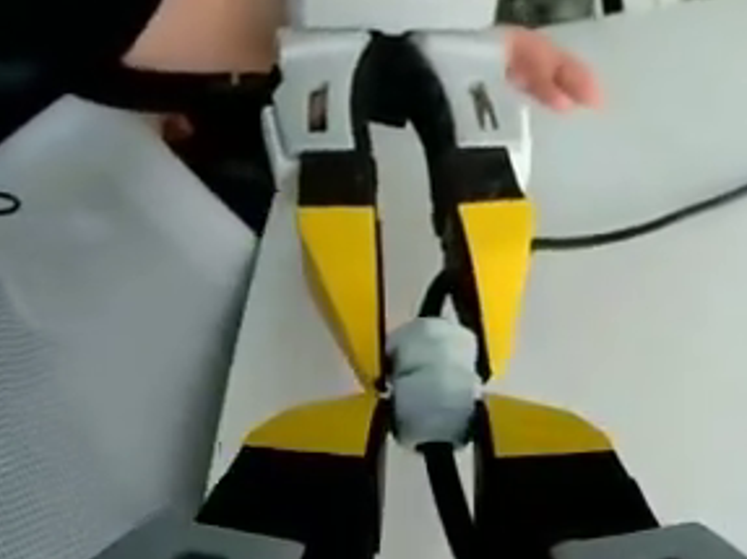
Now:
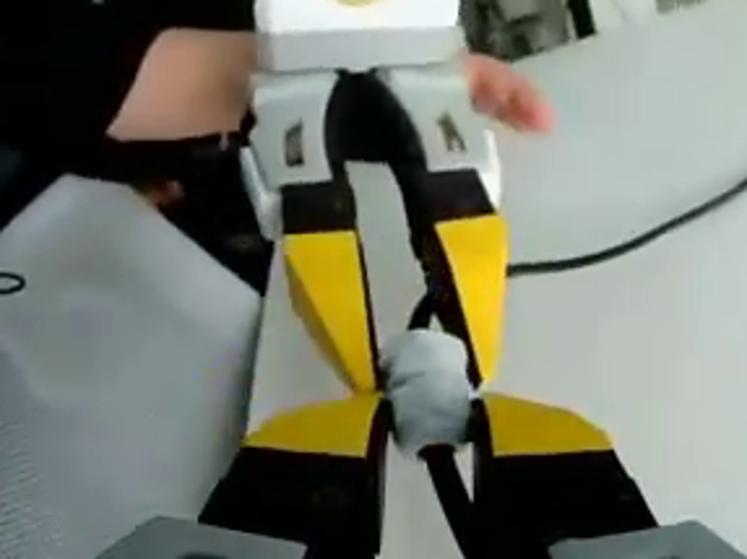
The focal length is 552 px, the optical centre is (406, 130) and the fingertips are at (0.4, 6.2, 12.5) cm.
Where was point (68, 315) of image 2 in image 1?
[62, 242]
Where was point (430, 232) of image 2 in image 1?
[453, 212]
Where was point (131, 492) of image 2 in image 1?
[112, 431]
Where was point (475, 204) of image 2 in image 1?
[502, 185]
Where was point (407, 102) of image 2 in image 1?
[440, 70]
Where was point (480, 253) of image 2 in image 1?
[502, 239]
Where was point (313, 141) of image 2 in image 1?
[338, 106]
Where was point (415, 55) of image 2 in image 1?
[452, 21]
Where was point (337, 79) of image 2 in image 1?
[368, 40]
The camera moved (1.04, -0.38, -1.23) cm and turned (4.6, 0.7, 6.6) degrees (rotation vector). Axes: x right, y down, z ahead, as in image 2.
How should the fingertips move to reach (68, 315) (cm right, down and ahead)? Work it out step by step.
In image 1: (62, 242)
Lens distortion: too large to triangulate
Estimated depth: about 27.1 cm
Right of the camera: about -20.1 cm
Down from the camera: about 11.1 cm
Offset = (right, down, depth) - fingertips = (-20.1, 11.1, 27.1) - (0.4, 6.2, 12.5) = (-20.5, 4.9, 14.6) cm
Between the fingers? no
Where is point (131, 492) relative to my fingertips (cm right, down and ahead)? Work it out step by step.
In image 1: (112, 431)
Lens distortion: too large to triangulate
Estimated depth: about 21.8 cm
Right of the camera: about -14.5 cm
Down from the camera: about 19.1 cm
Offset = (right, down, depth) - fingertips = (-14.5, 19.1, 21.8) - (0.4, 6.2, 12.5) = (-14.9, 12.9, 9.3) cm
Between the fingers? no
